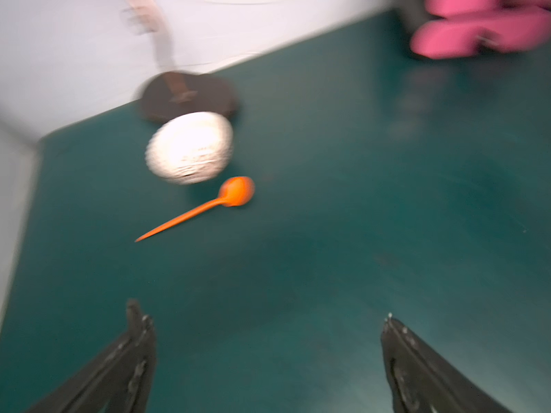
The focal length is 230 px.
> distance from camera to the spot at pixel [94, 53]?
37.4cm
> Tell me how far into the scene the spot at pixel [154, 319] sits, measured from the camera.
28.3cm
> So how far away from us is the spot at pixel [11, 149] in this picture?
41.7cm
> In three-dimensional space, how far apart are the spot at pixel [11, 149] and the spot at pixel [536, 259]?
80.3cm
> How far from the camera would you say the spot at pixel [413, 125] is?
35.2cm
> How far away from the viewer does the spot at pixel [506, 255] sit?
26.1cm
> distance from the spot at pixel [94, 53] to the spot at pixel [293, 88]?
34.4cm
